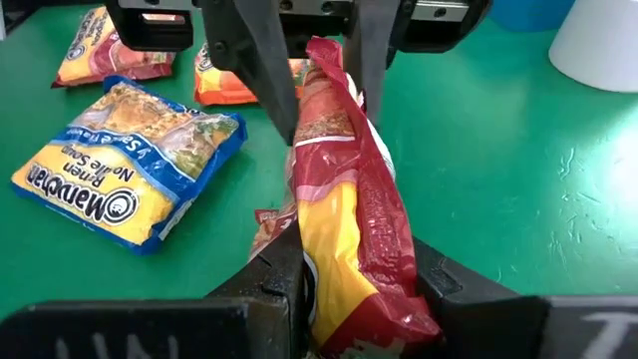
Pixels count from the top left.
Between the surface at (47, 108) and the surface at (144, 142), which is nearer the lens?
The surface at (144, 142)

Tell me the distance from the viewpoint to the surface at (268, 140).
270mm

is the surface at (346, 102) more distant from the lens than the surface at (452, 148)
No

